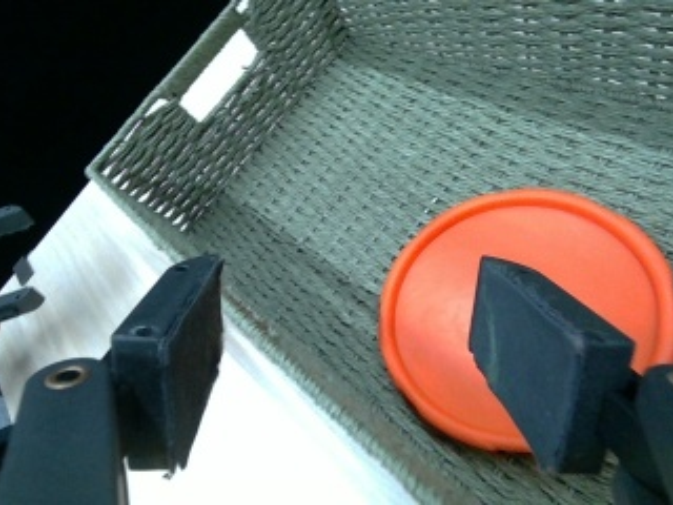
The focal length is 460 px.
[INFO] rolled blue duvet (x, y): rolled blue duvet not visible
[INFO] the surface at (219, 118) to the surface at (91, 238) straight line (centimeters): 24.1
